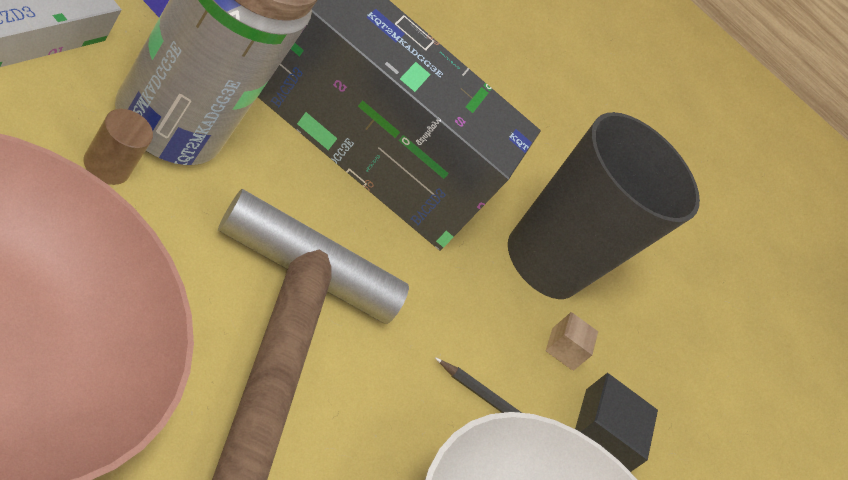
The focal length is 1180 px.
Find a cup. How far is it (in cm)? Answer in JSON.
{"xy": [599, 211], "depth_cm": 72.3}
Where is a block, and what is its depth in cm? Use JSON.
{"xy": [618, 421], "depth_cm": 71.6}
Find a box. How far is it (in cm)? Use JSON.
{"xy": [399, 114], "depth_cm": 71.1}
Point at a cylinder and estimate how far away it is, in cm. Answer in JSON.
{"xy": [118, 146], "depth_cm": 61.5}
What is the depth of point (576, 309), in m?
0.797
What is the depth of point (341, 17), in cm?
70.9
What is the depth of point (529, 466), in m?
0.647
